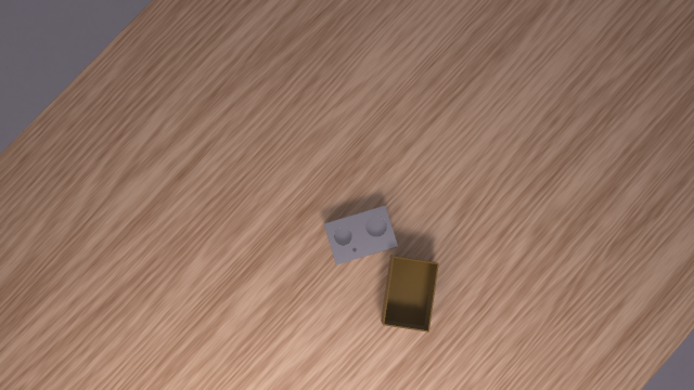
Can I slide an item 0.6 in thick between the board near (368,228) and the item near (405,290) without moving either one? No
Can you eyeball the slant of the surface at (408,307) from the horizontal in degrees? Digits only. 0
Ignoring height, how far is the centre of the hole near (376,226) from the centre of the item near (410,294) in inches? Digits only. 3.7
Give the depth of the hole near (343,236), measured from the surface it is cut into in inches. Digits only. 0.3
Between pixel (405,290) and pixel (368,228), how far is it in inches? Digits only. 3.8
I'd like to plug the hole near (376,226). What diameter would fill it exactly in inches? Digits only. 1.1
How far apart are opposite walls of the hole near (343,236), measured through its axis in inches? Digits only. 0.9
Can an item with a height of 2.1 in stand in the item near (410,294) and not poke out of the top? No
